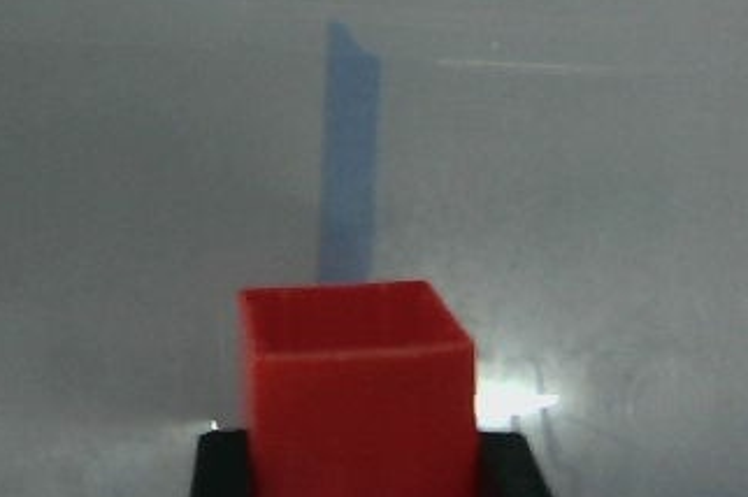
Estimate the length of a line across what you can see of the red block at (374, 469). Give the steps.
True size ≈ 3.0 cm
Edges: (254, 475), (475, 465)
Apparent size = sqrt((475 - 254)^2 + (475 - 465)^2) = 221 px
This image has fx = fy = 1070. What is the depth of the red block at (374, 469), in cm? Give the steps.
Distance from the camera = focal length * true size / apparent size = 1070 * 3.0 / 221 = 14.5 cm
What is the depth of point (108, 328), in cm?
18.9
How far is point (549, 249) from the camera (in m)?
0.201
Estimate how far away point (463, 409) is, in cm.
14.4
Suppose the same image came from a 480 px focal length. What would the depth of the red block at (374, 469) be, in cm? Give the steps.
Distance from the camera = focal length * true size / apparent size = 480 * 3.0 / 221 = 6.5 cm
